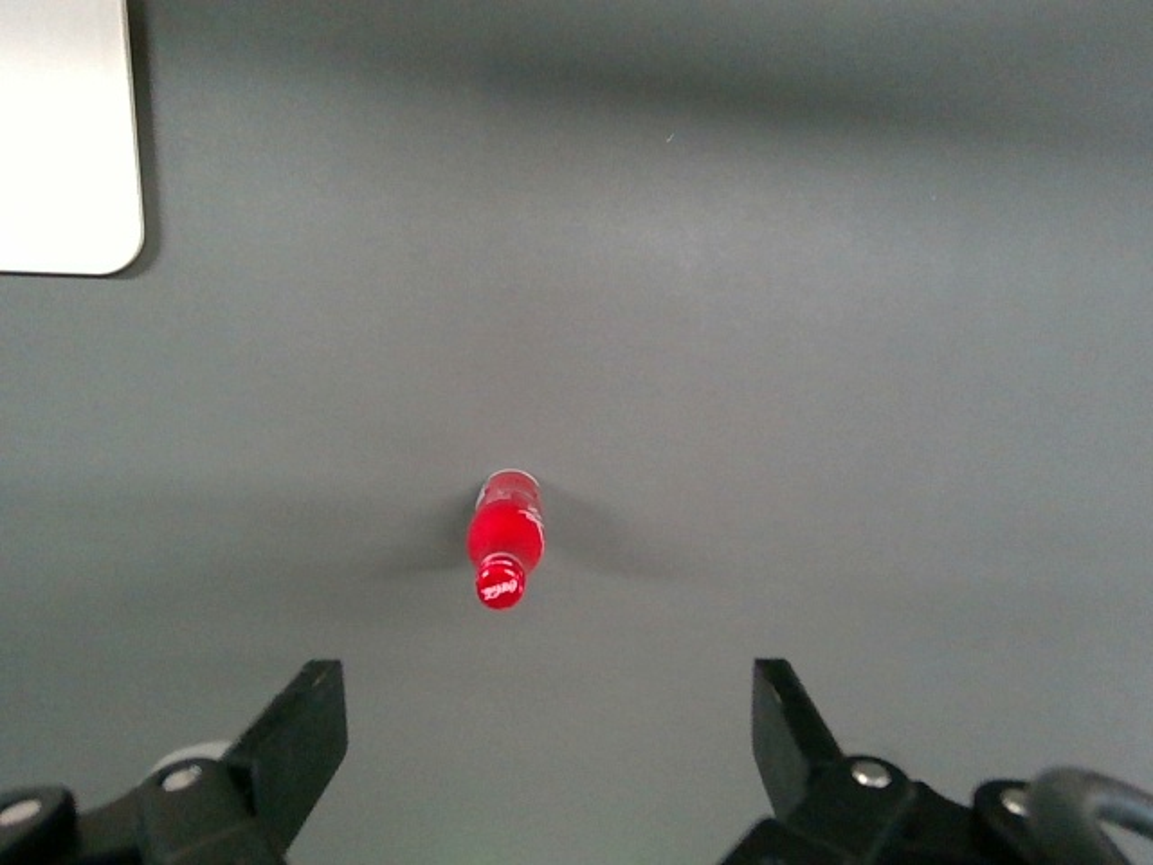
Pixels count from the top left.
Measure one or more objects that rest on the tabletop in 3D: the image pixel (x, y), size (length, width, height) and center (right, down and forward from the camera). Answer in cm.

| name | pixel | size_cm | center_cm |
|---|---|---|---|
| red bottle | [505, 543] | [4.7, 4.7, 17.8] | [-4.7, 6.0, 48.8] |

